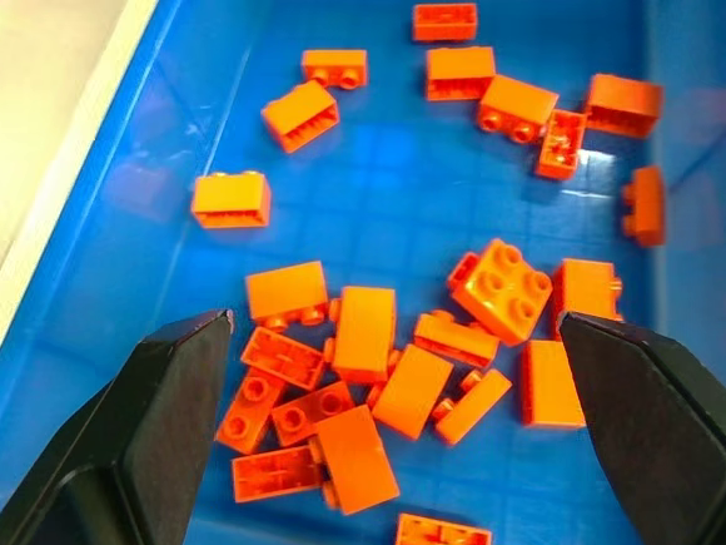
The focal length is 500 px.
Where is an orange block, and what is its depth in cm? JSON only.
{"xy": [298, 118], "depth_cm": 22.5}
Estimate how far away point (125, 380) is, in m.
0.070
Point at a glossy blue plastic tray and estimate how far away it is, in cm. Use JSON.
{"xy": [403, 188], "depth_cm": 22.0}
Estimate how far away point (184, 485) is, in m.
0.075
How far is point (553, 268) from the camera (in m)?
0.202
